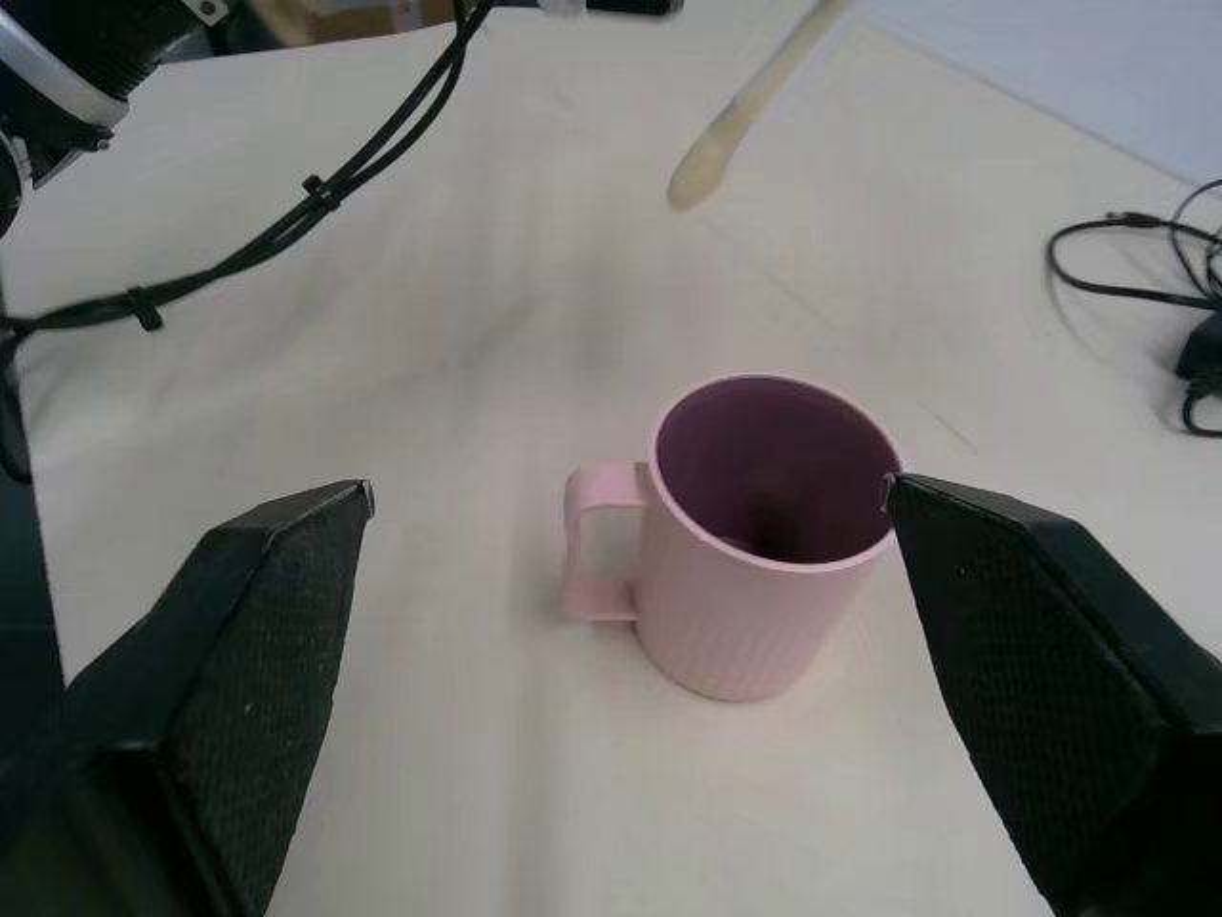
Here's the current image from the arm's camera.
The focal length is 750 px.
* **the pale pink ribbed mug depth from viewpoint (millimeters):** 233
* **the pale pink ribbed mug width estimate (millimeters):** 74
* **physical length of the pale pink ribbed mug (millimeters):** 111
